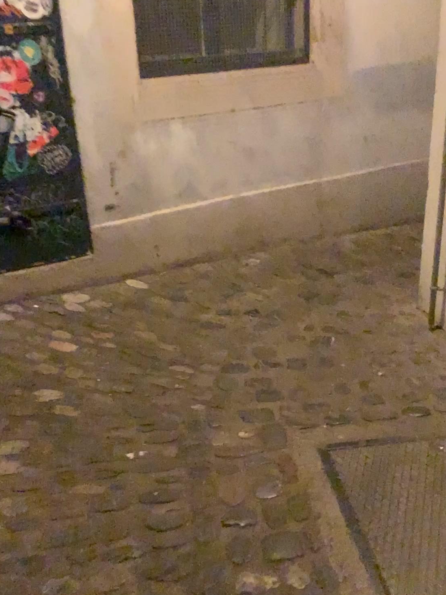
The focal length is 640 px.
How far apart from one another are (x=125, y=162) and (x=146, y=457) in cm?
161

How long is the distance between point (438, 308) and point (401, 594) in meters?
1.31

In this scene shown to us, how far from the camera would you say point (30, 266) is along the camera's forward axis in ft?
9.72

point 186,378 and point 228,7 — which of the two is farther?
point 228,7

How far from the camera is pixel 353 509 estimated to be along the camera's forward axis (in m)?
1.73

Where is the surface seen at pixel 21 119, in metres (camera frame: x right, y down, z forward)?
(-0.86, -0.76, 2.76)

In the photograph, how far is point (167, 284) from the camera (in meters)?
3.18

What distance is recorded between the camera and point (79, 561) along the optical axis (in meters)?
1.62

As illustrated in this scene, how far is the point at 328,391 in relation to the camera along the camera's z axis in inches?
88.5

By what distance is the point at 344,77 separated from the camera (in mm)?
3658

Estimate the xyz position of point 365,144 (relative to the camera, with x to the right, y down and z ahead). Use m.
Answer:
(0.86, -0.93, 3.90)

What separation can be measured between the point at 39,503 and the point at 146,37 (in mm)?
2207

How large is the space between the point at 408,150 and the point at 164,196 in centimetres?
178

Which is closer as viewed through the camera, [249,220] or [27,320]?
[27,320]

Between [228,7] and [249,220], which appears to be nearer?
[228,7]

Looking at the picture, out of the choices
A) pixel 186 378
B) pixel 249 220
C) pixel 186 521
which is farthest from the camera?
pixel 249 220

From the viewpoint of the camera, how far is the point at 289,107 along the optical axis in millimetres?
3525

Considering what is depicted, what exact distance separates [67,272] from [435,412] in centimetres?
182

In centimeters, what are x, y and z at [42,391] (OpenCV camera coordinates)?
(-65, 34, 231)

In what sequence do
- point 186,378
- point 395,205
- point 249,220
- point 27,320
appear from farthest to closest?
point 395,205, point 249,220, point 27,320, point 186,378

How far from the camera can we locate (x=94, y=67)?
9.42ft

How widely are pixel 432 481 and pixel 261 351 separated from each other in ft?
3.01

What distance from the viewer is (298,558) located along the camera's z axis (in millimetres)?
1592
